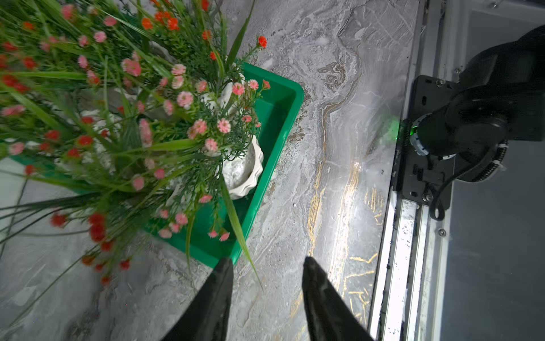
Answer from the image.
[request] gripper has to go left to reach the storage box seen at (277, 118)? Return JSON.
[reply] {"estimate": false}
[request] how far ahead of the gripper tips is the storage box seen at (277, 118) along its axis
Report lengths in cm. No need to be exact. Return JSON.
[reply] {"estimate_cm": 25}
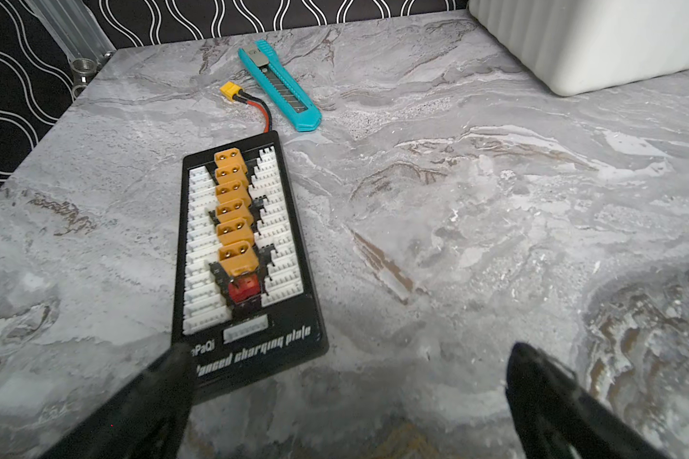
[request] gripper has to go left to reach the black charging plate seen at (242, 230)? Return JSON.
[reply] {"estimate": true}
[request] how far ahead of the gripper tips is the black charging plate seen at (242, 230) along its axis
Report lengths in cm. No need to be exact. Return JSON.
[reply] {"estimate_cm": 8}
